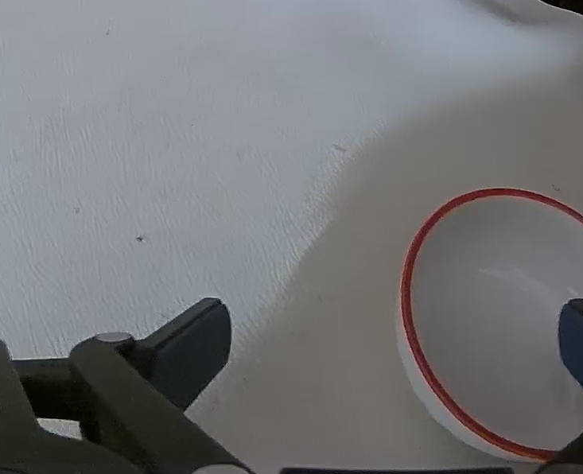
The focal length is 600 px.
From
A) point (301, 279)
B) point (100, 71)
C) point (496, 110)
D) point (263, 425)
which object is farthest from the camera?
point (496, 110)

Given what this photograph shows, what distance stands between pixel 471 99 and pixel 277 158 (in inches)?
3.86

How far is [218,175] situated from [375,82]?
86mm

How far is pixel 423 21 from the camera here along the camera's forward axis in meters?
0.28

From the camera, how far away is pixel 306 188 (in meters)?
0.21

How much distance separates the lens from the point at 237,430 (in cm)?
16.6

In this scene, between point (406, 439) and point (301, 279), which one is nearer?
point (406, 439)

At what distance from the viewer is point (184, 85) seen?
9.09 inches

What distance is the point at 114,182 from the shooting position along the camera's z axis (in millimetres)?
203

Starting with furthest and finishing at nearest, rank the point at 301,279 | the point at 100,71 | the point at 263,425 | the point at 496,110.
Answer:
the point at 496,110 → the point at 100,71 → the point at 301,279 → the point at 263,425

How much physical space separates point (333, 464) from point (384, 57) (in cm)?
17.8

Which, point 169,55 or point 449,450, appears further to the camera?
point 169,55

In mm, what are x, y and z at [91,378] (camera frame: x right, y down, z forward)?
(-31, 22, 85)

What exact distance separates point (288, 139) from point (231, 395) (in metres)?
0.10

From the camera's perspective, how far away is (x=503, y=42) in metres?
0.28

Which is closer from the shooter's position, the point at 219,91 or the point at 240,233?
the point at 240,233

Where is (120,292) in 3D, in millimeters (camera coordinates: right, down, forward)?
(-54, 18, 183)

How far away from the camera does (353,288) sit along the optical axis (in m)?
0.20

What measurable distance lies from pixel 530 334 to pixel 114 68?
190 mm

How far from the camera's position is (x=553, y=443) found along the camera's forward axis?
6.82 inches

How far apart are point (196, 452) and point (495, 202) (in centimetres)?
14.1

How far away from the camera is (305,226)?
0.677 feet

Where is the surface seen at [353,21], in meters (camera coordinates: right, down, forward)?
(0.028, -0.102, 0.269)
